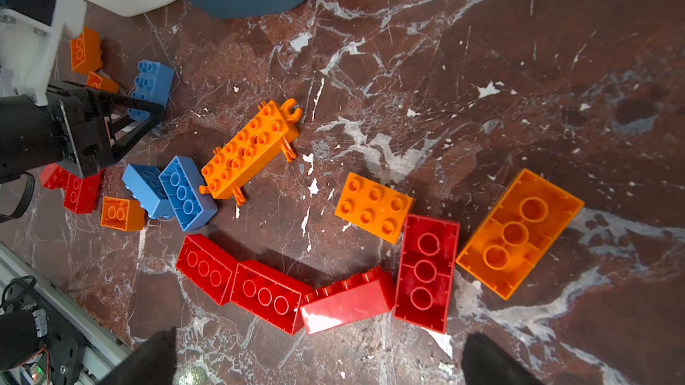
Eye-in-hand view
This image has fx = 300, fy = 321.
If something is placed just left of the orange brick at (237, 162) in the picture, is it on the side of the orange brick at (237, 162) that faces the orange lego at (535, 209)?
No.
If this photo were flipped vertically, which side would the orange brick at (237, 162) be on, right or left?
Left.
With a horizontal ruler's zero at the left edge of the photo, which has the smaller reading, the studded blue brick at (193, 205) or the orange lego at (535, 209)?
The studded blue brick.
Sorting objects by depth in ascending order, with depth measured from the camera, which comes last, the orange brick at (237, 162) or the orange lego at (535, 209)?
The orange brick.
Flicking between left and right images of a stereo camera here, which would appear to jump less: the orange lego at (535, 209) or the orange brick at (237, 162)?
The orange brick.
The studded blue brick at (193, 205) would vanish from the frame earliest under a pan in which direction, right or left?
Right.
